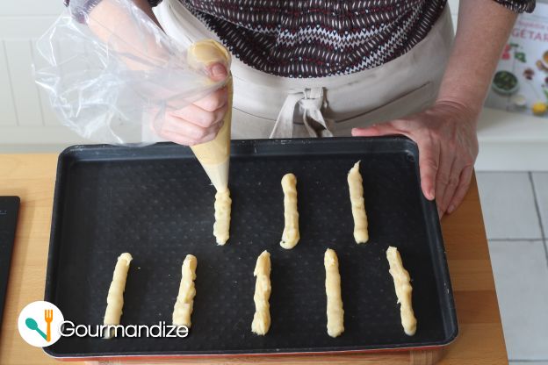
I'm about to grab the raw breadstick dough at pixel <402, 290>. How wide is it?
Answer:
0.017 meters
